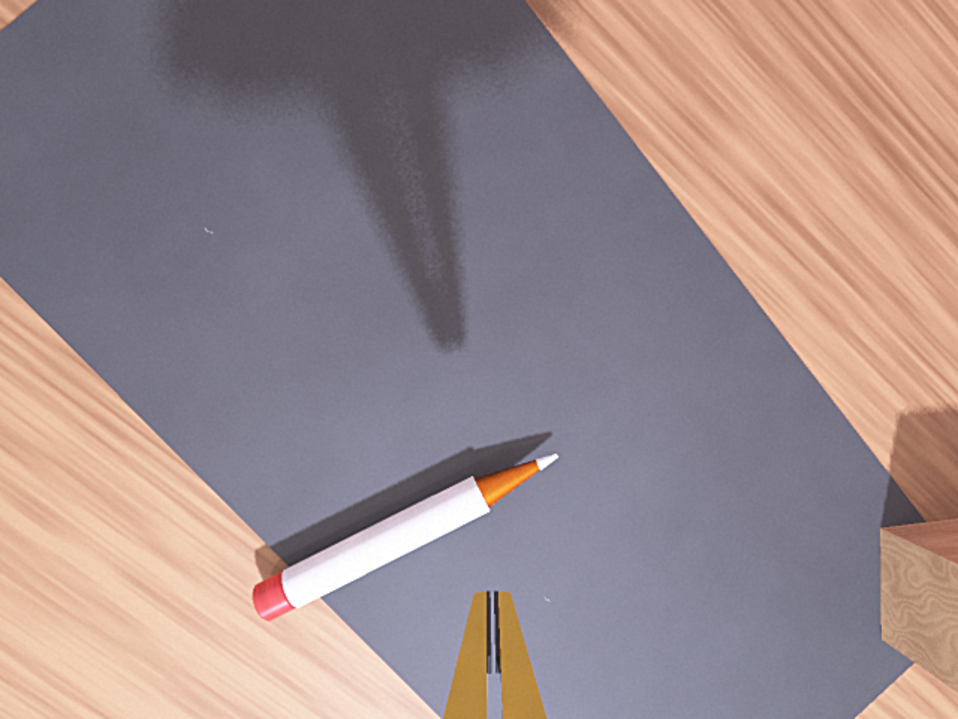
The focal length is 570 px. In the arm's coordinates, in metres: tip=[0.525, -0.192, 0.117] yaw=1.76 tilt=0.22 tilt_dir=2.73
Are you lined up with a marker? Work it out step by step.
Marker: pixel (388, 539)
Spot straight below the gripper: (469, 513)
Error right in the picture ≈ -0.032 m
Error up in the picture ≈ -0.003 m
Picture right, in the arm's axes = (cos(yaw), sin(yaw)) = (cos(1.76), sin(1.76)) = (-0.188, 0.982)
Picture up, in the arm's axes = (-sin(yaw), cos(yaw)) = (-0.982, -0.188)
Move = error right · picture right + error up · picture up = -0.032 · (-0.188, 0.982) + (-0.003) · (-0.982, -0.188) = (0.009, -0.031) m
New position = tip + move = (0.525, -0.192) + (0.009, -0.031) = (0.534, -0.223) m
Distance to move = √(0.009² + (-0.031)²) = 0.032 m
Lined up (within 0.02 m)? 0.032 ≥ 0.02, so no
